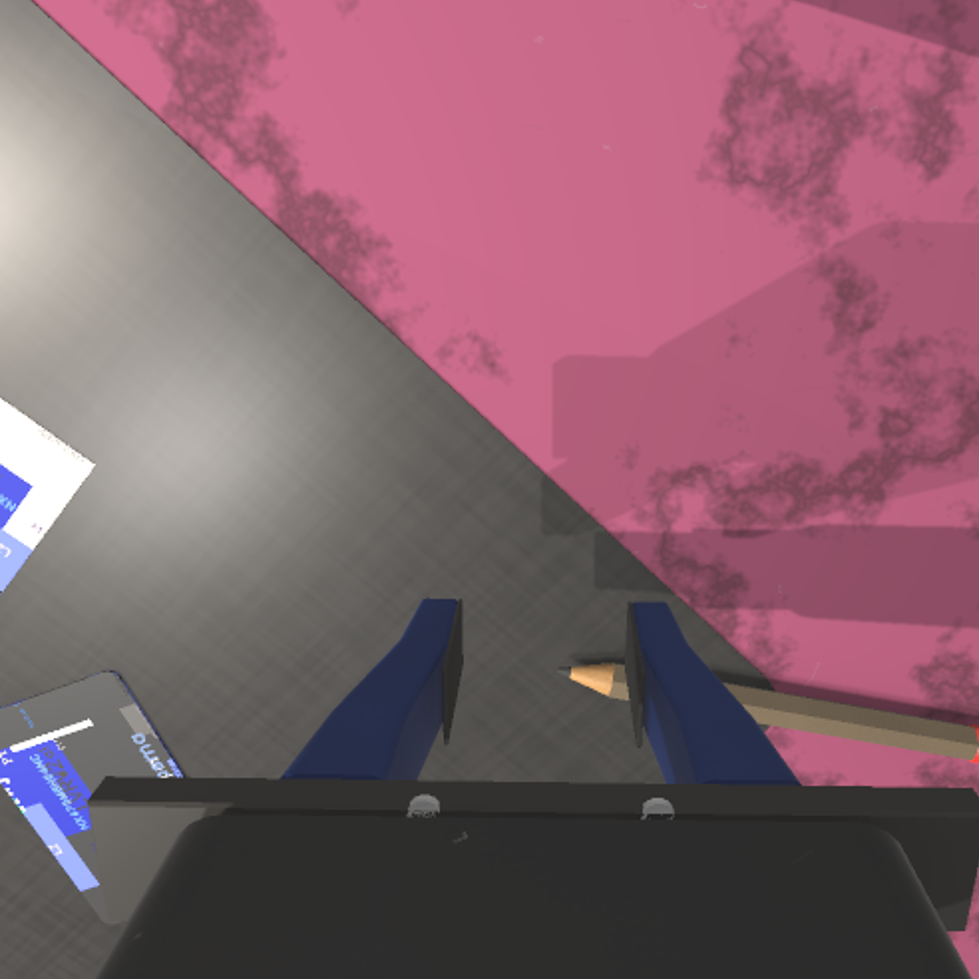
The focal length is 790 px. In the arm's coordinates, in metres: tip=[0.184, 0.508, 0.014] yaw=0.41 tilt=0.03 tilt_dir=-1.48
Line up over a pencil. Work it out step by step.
Pencil: pixel (842, 719)
Where the gripper would land: (547, 551)
Error right in the image ≈ 0.085 m
Error up in the image ≈ -0.047 m
Image right, in the arm's axes = (cos(yaw), sin(yaw)) = (cos(0.41), sin(0.41)) = (0.917, 0.399)
Image up, in the arm's axes = (-sin(yaw), cos(yaw)) = (-0.399, 0.917)
Move = error right · image right + error up · image up = 0.085 · (0.917, 0.399) + (-0.047) · (-0.399, 0.917) = (0.097, -0.009) m
Goal = tip + move = (0.184, 0.508) + (0.097, -0.009) = (0.281, 0.499) m
Distance to move = √(0.097² + (-0.009)²) = 0.097 m
Lined up to begin with (within 0.02 m)? 0.097 ≥ 0.02, so no
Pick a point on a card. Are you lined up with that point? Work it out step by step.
Card: pixel (72, 759)
Where the gripper would land: (547, 551)
Error right in the image ≈ -0.143 m
Error up in the image ≈ -0.074 m
Image right, in the arm's axes = (cos(yaw), sin(yaw)) = (cos(0.41), sin(0.41)) = (0.917, 0.399)
Image up, in the arm's axes = (-sin(yaw), cos(yaw)) = (-0.399, 0.917)
Move = error right · image right + error up · image up = -0.143 · (0.917, 0.399) + (-0.074) · (-0.399, 0.917) = (-0.102, -0.125) m
Goal = tip + move = (0.184, 0.508) + (-0.102, -0.125) = (0.082, 0.383) m
Distance to move = √((-0.102)² + (-0.125)²) = 0.161 m
Lined up (within 0.02 m)? 0.161 ≥ 0.02, so no
